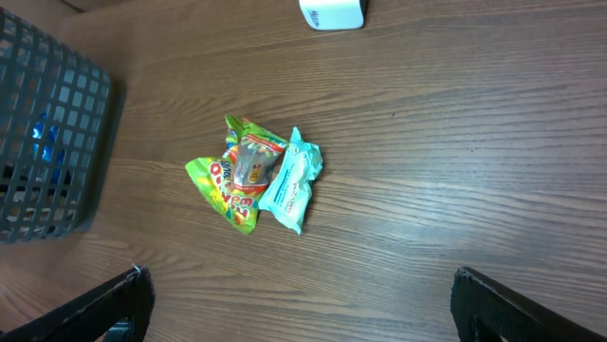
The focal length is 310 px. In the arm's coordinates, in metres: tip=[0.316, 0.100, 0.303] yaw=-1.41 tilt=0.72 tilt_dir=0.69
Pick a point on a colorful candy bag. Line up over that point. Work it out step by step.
Colorful candy bag: at (230, 177)
Going straight down, the gripper lands at: (404, 240)
Gap right in the image ≈ -0.240 m
Gap up in the image ≈ 0.088 m
Image right, in the arm's axes = (cos(yaw), sin(yaw)) = (cos(-1.41), sin(-1.41)) = (0.160, -0.987)
Image up, in the arm's axes = (-sin(yaw), cos(yaw)) = (0.987, 0.160)
Move = gap right * image right + gap up * image up = -0.240 * (0.160, -0.987) + 0.088 * (0.987, 0.160) = (0.048, 0.251) m
New position = tip + move = (0.316, 0.100) + (0.048, 0.251) = (0.364, 0.351) m
Length of the move = sqrt(0.048^2 + 0.251^2) = 0.256 m
Lined up to begin with (within 0.02 m)? 0.256 >= 0.02, so no
